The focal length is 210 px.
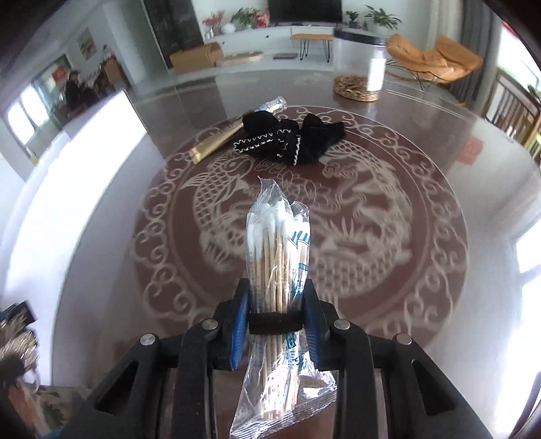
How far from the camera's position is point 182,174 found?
24.0cm

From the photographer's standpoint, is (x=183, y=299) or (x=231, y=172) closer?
(x=183, y=299)

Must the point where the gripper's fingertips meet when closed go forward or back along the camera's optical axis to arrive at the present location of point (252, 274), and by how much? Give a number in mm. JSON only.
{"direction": "back", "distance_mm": 21}

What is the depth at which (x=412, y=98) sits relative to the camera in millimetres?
295

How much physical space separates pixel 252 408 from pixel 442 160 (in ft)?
1.126

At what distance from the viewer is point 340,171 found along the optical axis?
21.2 cm

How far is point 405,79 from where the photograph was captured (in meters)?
1.316

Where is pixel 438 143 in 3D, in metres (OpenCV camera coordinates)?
(0.255, -0.137, 0.226)

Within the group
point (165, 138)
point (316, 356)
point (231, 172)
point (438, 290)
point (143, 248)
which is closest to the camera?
point (316, 356)

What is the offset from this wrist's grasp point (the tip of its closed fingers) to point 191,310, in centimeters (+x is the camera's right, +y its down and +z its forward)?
(-7.3, 3.2, 3.1)

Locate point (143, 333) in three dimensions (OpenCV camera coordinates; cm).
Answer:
(-12.5, 9.8, 15.2)

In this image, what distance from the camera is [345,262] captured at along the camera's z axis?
0.543 feet

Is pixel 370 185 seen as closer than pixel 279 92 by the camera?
Yes

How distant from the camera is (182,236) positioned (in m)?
0.196

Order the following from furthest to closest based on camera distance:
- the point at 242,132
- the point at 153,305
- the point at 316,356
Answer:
1. the point at 242,132
2. the point at 153,305
3. the point at 316,356

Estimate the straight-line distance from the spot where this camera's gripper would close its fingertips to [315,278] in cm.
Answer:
4.6

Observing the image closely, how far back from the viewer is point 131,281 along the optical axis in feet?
0.585

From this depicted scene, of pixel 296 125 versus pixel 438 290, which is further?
pixel 296 125

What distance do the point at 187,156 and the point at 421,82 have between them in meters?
2.288

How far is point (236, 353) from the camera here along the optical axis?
2.61 inches

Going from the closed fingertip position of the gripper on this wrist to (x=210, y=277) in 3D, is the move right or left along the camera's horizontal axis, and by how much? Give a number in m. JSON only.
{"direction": "left", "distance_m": 0.057}

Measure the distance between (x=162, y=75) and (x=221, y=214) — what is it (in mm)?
3744

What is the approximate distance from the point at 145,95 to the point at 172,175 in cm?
54.0

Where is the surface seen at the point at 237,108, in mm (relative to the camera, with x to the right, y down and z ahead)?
(-63, -209, 305)

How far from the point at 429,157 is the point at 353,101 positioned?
0.526 feet

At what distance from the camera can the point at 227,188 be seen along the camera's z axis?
8.58 inches

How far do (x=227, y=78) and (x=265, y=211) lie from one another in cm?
46.9
